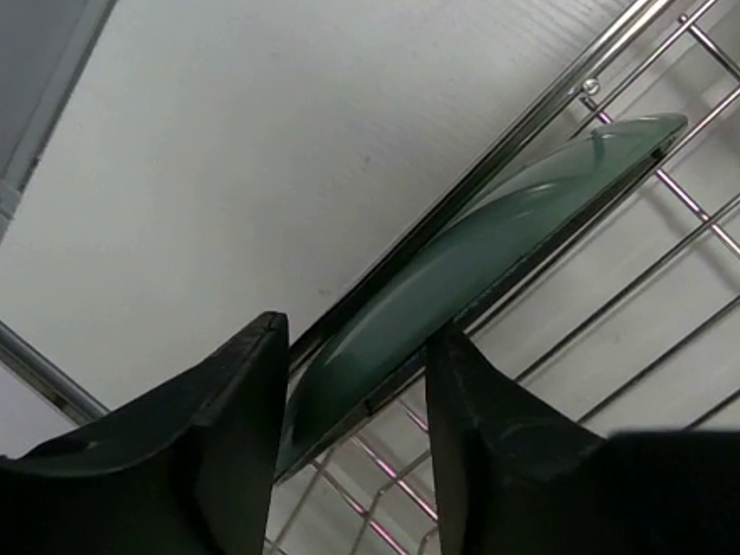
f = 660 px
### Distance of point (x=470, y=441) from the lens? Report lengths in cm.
7.9

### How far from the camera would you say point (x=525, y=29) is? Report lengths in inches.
9.9

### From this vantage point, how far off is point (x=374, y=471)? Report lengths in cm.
32.1

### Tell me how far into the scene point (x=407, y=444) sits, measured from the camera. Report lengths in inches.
12.1

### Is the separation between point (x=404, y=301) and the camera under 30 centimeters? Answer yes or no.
Yes.

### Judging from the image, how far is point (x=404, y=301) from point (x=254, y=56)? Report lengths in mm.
198

